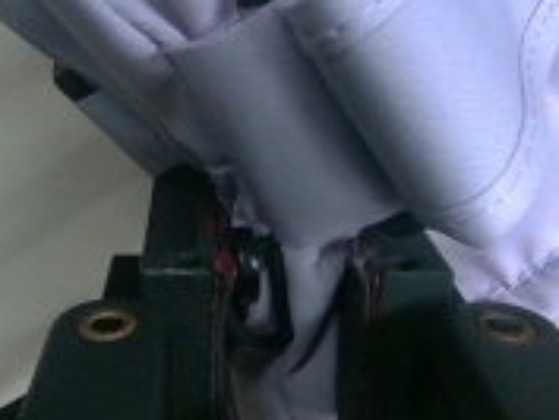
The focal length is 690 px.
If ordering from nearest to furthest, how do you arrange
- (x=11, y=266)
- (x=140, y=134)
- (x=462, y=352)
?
1. (x=462, y=352)
2. (x=140, y=134)
3. (x=11, y=266)

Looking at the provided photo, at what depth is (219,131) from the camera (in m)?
0.081

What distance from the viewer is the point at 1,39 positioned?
0.247 meters

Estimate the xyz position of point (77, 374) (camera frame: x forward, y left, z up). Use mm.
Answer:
(63, 19, -15)

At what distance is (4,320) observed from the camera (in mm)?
225

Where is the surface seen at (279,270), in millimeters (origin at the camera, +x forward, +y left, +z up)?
(86, 0, -7)

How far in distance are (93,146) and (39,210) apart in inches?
1.20

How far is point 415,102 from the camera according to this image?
7.4cm

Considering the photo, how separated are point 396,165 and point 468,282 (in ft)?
0.124

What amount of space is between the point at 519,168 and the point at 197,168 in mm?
41

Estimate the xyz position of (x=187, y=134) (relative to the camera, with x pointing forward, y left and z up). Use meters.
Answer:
(0.086, 0.012, 0.010)

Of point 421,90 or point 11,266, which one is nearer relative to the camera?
point 421,90

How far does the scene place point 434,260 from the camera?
0.268 feet

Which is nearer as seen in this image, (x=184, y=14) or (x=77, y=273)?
(x=184, y=14)

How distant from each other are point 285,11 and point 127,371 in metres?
0.040

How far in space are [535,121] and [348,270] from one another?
28 millimetres

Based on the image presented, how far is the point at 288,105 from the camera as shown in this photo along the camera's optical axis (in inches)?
3.04

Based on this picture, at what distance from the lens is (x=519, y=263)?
0.348 feet

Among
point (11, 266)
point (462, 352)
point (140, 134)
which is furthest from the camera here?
point (11, 266)

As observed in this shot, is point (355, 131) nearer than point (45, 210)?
Yes

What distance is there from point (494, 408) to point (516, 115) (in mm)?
34

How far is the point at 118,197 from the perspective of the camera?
0.245 meters

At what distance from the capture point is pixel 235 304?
0.282ft
